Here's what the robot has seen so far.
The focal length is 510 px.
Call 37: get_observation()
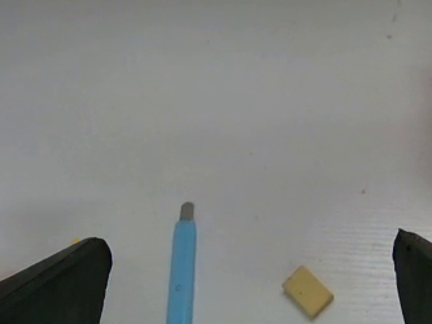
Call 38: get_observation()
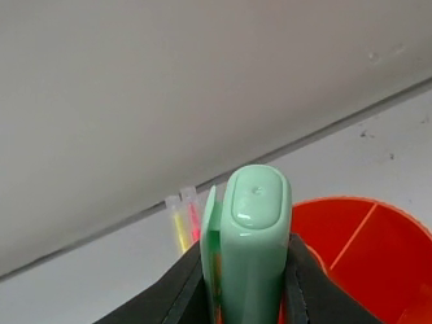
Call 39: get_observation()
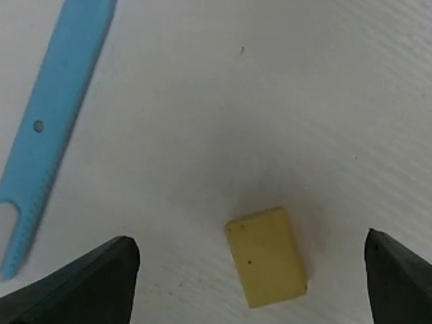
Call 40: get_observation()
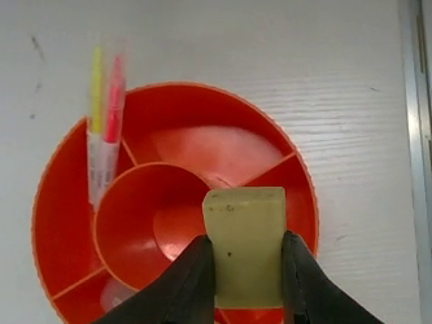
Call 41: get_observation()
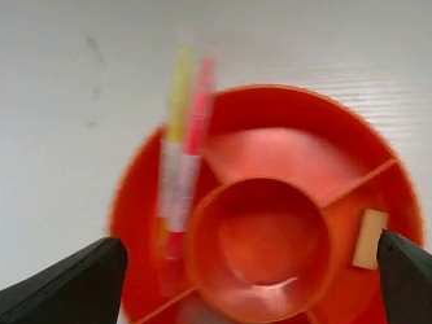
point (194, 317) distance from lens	26.1 centimetres
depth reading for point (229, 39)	34.3 centimetres
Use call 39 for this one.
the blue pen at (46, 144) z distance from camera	20.3 centimetres
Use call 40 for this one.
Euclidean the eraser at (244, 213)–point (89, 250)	17.8 centimetres
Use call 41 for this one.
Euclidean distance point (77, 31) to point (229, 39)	10.3 centimetres
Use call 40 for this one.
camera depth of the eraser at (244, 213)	14.5 centimetres
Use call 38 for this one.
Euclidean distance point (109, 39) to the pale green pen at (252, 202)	37.5 centimetres
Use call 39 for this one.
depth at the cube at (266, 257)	18.3 centimetres
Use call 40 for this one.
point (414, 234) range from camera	33.3 centimetres
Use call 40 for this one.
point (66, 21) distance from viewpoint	38.6 centimetres
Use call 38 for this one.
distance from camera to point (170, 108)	49.4 centimetres
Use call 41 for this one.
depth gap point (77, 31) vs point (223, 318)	10.4 centimetres
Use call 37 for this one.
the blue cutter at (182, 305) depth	38.7 centimetres
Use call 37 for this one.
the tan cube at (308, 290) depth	36.1 centimetres
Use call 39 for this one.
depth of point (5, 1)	21.1 centimetres
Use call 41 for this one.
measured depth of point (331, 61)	33.3 centimetres
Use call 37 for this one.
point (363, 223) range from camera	38.2 centimetres
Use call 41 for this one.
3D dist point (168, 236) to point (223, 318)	5.0 centimetres
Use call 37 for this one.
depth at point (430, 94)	41.3 centimetres
